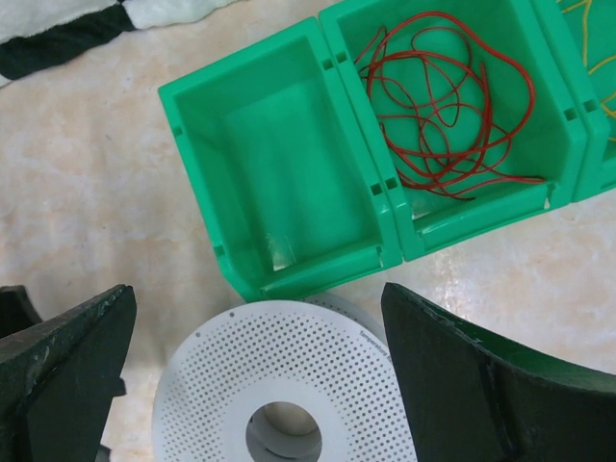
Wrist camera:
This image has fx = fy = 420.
end effector approach offset of the spool seen at <278, 392> (metres): 0.023
the spool seen at <278, 392> offset left or right of the gripper (metres): 0.011 right
